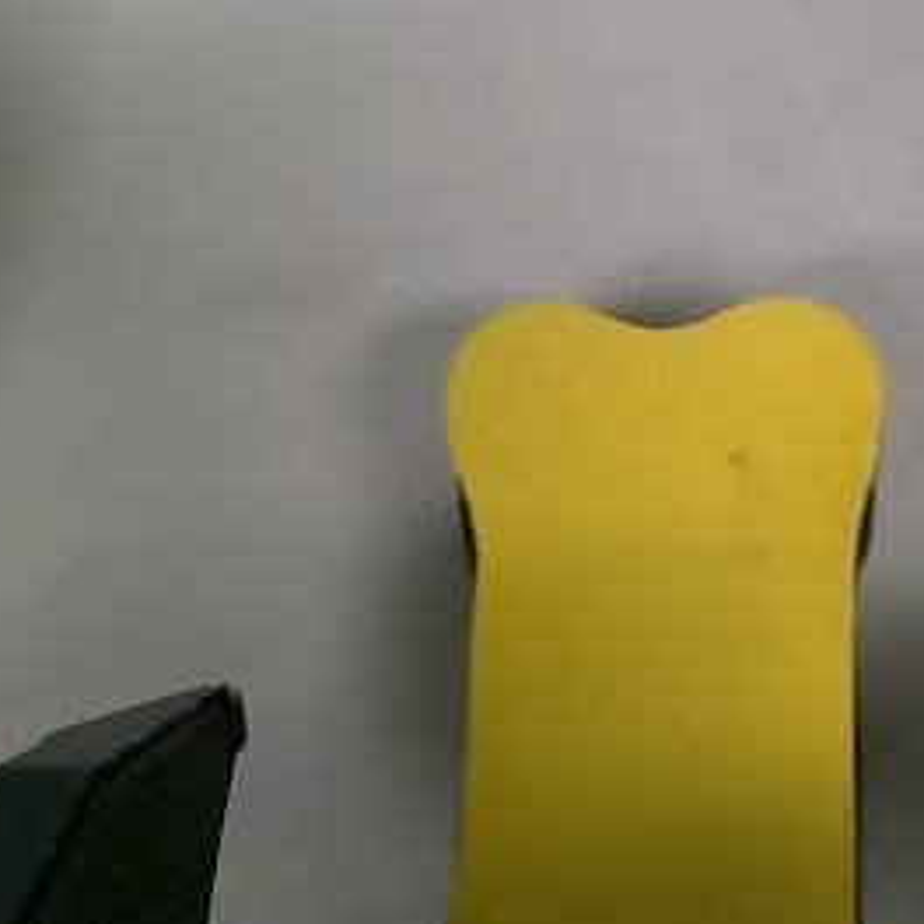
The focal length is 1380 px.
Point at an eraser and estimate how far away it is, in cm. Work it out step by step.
Pixel: (666, 768)
Endpoints: (466, 774), (854, 768)
Apparent size = √((854 - 466)² + (774 - 768)²) = 388 px
True size ≈ 2.9 cm
Distance from the camera = focal length × true size / apparent size = 1380 × 2.9 / 388 = 10.3 cm
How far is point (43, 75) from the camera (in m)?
0.128
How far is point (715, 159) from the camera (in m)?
0.125
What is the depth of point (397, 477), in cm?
12.4
